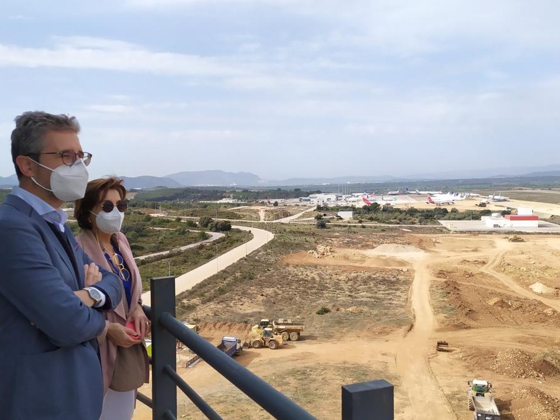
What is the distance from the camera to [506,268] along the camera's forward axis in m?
36.6

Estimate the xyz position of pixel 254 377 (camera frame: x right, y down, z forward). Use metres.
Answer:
(-0.08, 0.49, 1.45)

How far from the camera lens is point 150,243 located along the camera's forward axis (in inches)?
2198

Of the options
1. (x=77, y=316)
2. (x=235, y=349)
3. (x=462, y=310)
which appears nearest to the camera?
(x=77, y=316)

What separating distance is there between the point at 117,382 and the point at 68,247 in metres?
0.72

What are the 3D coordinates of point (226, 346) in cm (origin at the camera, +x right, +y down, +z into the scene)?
(-202, 509, 1833)

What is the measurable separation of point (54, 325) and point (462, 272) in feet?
121

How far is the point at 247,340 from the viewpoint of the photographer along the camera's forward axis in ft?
66.8

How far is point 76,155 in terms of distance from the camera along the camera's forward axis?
6.34ft

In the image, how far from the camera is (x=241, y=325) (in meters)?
23.6

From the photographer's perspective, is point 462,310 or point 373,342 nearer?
point 373,342

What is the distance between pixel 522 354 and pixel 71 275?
65.9ft

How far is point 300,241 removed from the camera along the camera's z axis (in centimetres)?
5192

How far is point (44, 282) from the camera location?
5.15ft

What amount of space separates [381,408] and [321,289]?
31435 mm

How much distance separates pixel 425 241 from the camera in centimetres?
5257

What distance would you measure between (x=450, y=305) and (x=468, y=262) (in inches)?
543

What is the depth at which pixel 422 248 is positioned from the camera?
156 ft

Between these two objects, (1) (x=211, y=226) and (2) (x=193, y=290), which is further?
(1) (x=211, y=226)

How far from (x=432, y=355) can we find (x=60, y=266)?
1947 cm

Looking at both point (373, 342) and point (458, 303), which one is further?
point (458, 303)

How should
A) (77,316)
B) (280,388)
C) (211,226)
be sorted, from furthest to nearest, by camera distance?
(211,226) → (280,388) → (77,316)

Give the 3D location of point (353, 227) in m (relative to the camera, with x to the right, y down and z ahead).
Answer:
(10.16, 2.45, 69.53)
